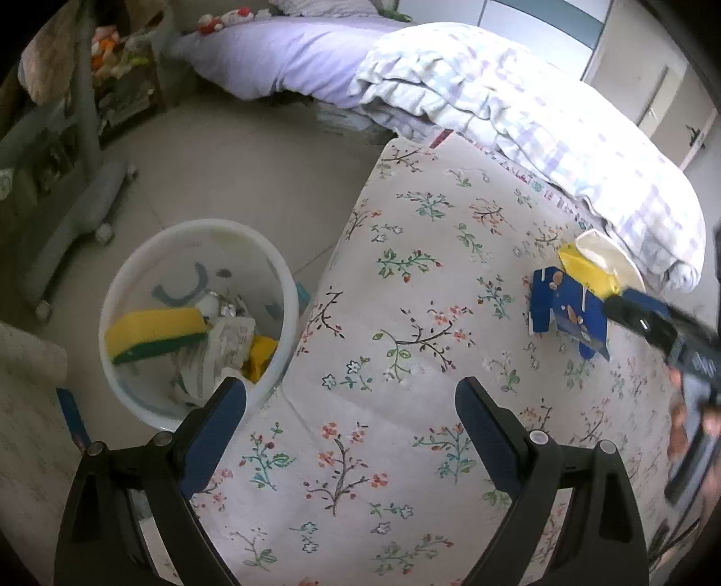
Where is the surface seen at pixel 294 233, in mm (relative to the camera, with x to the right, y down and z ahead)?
(-135, -167, 638)

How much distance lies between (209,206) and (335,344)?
66.0cm

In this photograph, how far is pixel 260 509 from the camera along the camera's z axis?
134mm

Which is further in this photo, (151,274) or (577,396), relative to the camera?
(151,274)

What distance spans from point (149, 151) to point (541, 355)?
1292 millimetres

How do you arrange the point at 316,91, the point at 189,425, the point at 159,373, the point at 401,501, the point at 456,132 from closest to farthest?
the point at 189,425 → the point at 401,501 → the point at 159,373 → the point at 456,132 → the point at 316,91

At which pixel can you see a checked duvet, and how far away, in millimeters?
(518, 117), 281 millimeters

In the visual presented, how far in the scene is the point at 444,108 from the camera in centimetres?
34.6

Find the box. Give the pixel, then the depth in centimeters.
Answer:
(568, 312), 19.8 centimeters

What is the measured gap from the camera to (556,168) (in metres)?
0.28

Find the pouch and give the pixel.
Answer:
[594,266]

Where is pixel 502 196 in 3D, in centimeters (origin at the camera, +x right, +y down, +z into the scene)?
(18.2, -13.2, 28.7)

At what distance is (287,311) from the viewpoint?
209 millimetres

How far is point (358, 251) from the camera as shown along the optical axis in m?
0.23

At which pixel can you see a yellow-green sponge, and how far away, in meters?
(154, 332), 0.182 meters

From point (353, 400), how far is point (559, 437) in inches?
7.31

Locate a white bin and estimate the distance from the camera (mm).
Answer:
(136,396), 173 mm

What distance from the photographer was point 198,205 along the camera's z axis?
65.4 centimetres

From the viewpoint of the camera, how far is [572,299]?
20.4cm

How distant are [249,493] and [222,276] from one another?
0.806 feet

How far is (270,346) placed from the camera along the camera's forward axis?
0.26 metres

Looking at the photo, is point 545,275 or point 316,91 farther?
point 316,91
